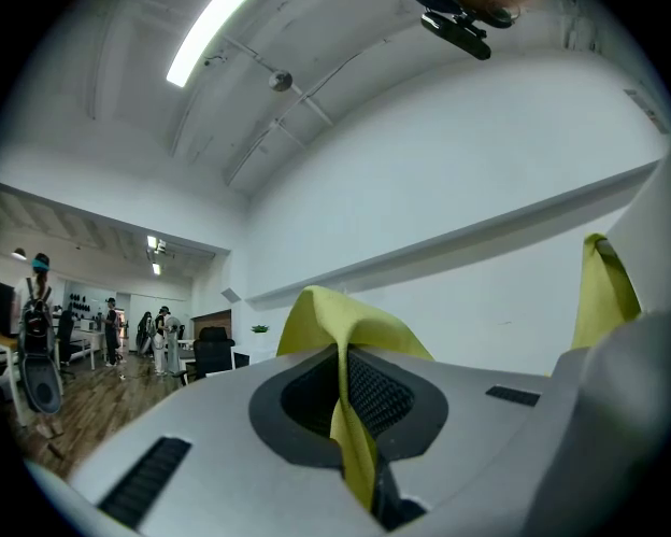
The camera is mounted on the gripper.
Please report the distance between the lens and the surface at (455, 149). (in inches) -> 26.4
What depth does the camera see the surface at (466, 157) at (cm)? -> 63.1
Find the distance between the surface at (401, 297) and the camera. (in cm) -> 90.2
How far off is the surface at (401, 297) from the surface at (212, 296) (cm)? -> 333.1
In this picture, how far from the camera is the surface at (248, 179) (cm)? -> 194.3
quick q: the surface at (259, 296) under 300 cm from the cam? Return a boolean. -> True
